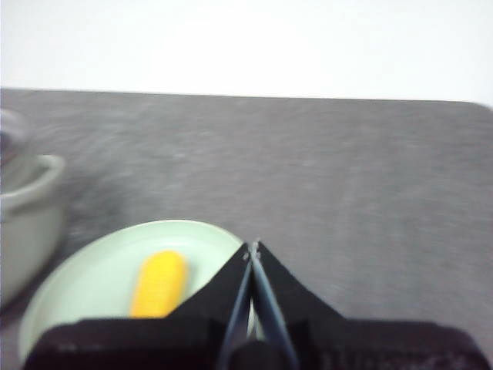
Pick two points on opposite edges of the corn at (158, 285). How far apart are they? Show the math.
True size ≈ 4.2 cm
Opposite edges: (137, 280), (183, 291)
Apparent size = √((183 − 137)² + (291 − 280)²) = 47 px
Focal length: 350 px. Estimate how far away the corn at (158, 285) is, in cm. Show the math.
Distance from the camera = focal length × true size / apparent size = 350 × 4.2 / 47 = 31.3 cm
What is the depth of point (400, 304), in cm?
32.3
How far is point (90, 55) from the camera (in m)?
0.806
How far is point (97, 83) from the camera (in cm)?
84.2
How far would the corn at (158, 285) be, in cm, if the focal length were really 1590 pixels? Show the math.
Distance from the camera = focal length × true size / apparent size = 1590 × 4.2 / 47 = 142.1 cm
